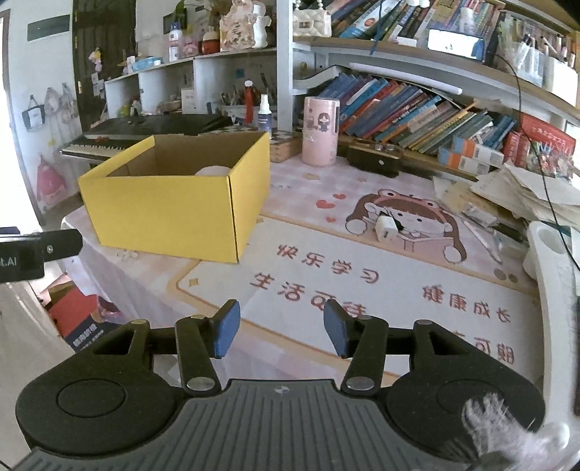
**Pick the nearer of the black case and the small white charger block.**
small white charger block

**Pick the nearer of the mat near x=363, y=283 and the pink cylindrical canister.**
mat

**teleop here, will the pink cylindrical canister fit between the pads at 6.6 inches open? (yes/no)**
yes

